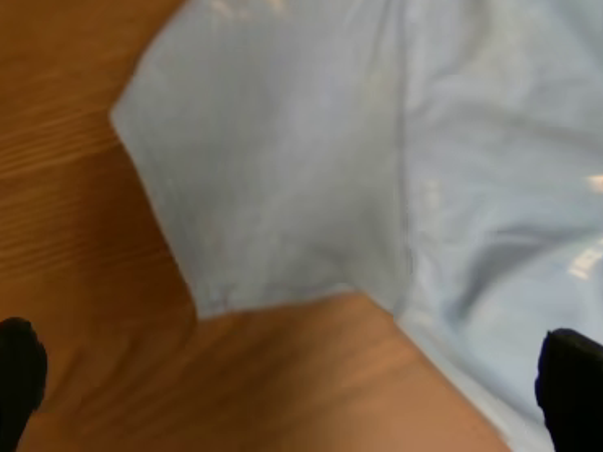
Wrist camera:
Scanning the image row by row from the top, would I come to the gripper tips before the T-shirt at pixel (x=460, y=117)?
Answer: Nope.
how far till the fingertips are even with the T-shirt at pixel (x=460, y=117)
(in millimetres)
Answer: 174 mm.
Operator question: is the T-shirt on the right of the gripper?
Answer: Yep.
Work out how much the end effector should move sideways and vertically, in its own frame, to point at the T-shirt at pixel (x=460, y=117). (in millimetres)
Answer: Right: 85 mm / down: 24 mm.
